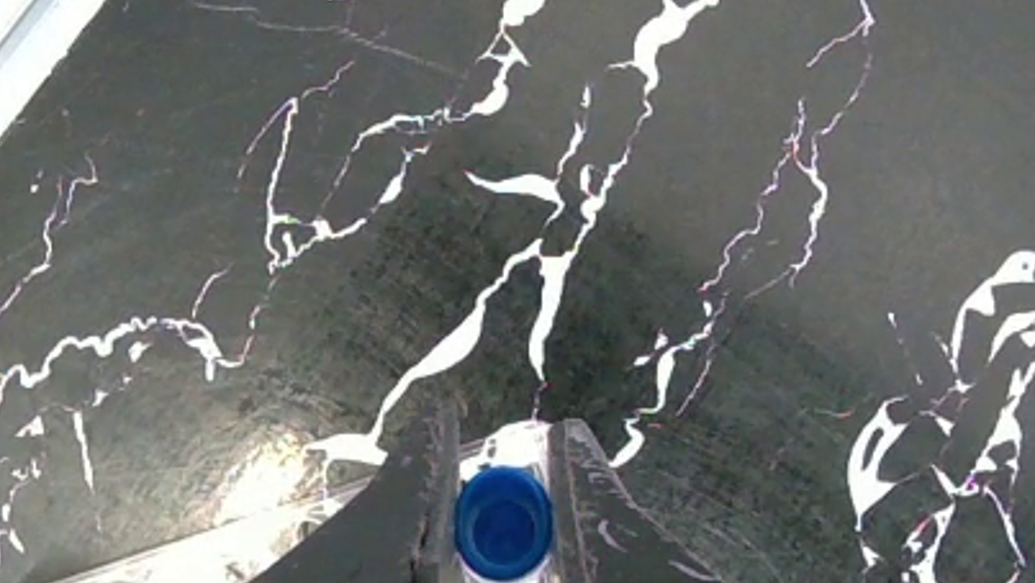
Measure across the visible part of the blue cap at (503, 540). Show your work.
Real size ≈ 1.6 cm
Endpoints: (503, 468), (503, 581)
Apparent size = 581 - 468 = 113 px
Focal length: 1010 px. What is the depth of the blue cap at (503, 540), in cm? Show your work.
Depth = focal length · real size / apparent size = 1010 · 1.6 / 113 = 14.3 cm
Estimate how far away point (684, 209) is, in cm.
24.3
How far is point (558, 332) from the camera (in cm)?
23.9
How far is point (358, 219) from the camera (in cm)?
23.9
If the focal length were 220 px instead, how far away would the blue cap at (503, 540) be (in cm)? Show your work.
Depth = focal length · real size / apparent size = 220 · 1.6 / 113 = 3.1 cm
